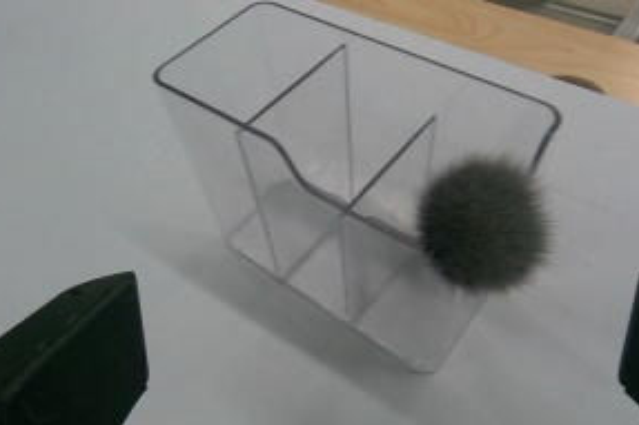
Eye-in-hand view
**Is the horizontal gap from the grey fur ball to the right edge bigger than half the image width?**
No

**Would the grey fur ball sit on the right once the photo is rotated through 180 degrees?**
No

